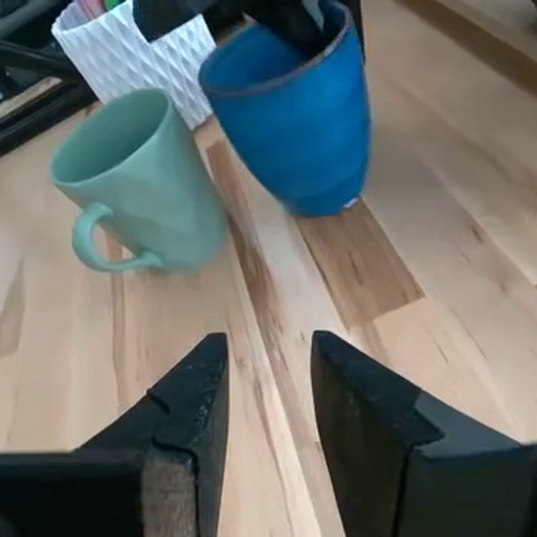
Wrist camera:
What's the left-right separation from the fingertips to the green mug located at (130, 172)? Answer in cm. left 6.4 centimetres
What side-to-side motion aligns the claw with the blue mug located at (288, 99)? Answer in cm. right 1.9 centimetres
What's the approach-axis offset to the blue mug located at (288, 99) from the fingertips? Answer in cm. around 15.4 centimetres
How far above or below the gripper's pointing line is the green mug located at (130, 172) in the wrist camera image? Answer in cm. up 1.2 centimetres
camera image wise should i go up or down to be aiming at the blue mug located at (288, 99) up
